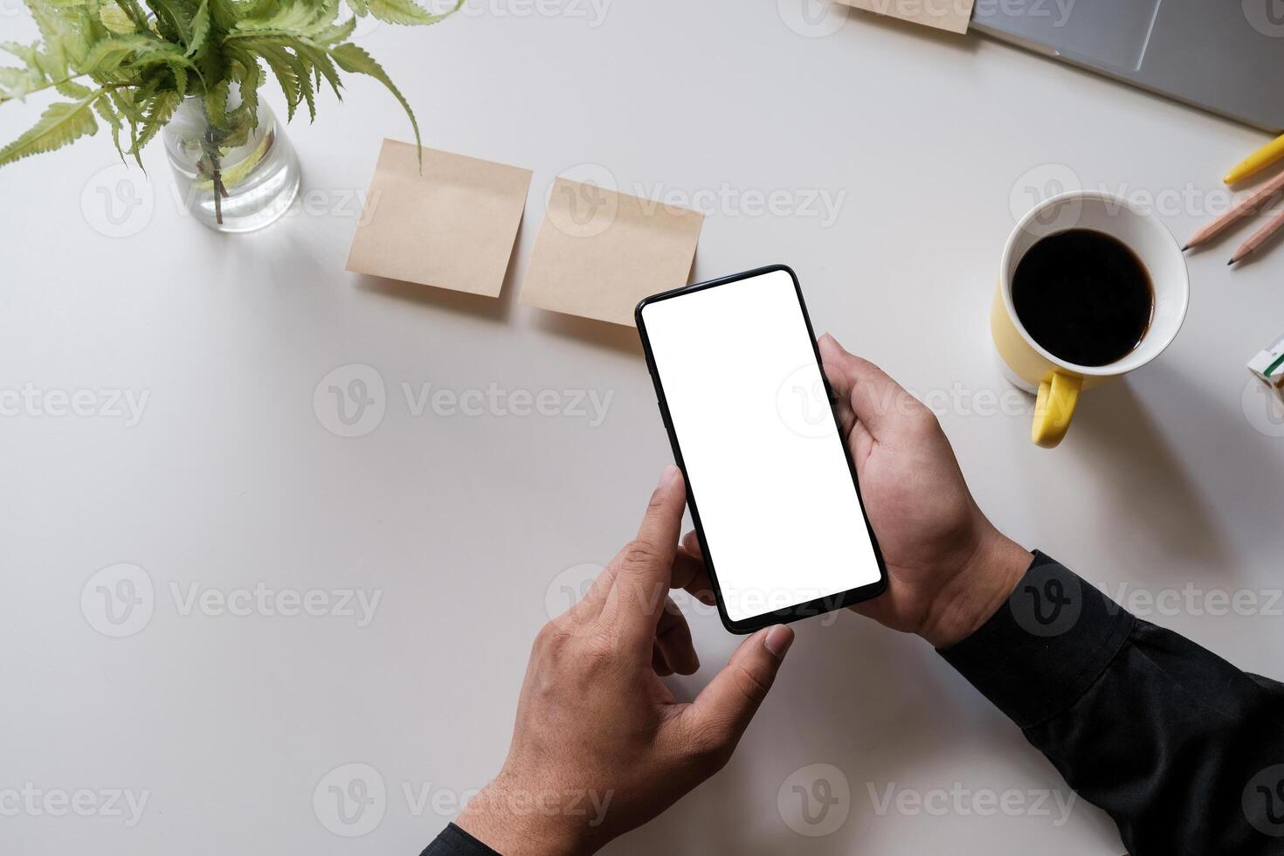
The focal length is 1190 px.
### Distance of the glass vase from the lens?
It's 22.4 in away.

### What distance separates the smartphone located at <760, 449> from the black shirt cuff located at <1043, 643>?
My estimate is 6.2 in.

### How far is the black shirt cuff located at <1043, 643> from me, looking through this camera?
About 21.5 in.

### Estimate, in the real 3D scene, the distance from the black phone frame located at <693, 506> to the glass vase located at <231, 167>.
~10.7 in

